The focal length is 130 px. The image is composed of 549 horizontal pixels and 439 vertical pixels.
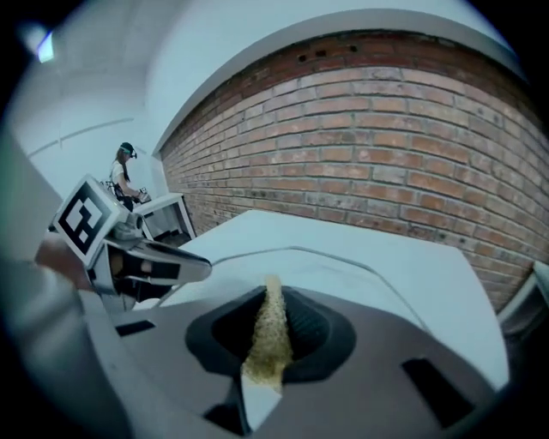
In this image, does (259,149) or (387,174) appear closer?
(387,174)

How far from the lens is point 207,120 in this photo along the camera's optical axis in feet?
2.196

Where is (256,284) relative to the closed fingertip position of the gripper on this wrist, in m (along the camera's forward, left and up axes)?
(0.126, 0.029, -0.067)

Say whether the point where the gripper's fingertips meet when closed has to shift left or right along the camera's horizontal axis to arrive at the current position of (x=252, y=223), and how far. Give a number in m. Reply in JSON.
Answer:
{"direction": "left", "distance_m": 0.076}

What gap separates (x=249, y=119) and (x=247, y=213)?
1.494ft

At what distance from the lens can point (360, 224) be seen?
1.466 ft

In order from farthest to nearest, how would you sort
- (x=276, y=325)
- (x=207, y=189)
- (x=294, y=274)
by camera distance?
(x=207, y=189), (x=294, y=274), (x=276, y=325)

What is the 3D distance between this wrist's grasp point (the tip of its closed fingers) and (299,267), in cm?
17.4

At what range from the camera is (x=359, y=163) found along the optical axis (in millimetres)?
370

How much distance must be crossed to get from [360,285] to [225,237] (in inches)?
14.63

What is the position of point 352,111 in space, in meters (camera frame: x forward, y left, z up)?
(0.307, -0.251, 0.360)

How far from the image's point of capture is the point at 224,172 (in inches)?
30.19

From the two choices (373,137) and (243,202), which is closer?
(373,137)

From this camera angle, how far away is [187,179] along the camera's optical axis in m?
1.128

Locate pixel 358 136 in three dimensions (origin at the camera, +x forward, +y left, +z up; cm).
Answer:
(33.6, -27.2, 27.8)

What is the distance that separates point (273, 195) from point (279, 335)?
591mm

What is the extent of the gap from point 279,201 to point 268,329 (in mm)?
571

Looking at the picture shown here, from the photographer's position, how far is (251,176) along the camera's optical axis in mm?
653

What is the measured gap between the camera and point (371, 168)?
13.95 inches

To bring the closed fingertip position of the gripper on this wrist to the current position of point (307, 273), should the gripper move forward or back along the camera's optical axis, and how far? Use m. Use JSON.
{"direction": "forward", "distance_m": 0.138}

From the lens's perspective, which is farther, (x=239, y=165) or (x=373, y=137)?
(x=239, y=165)

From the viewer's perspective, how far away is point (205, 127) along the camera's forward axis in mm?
704

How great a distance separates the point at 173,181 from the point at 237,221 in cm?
160.1

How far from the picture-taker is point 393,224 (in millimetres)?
374

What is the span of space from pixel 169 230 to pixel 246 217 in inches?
90.62

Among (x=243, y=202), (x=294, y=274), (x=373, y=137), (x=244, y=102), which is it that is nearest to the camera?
(x=294, y=274)

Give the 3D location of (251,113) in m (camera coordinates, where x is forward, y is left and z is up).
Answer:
(0.501, 0.113, 0.509)
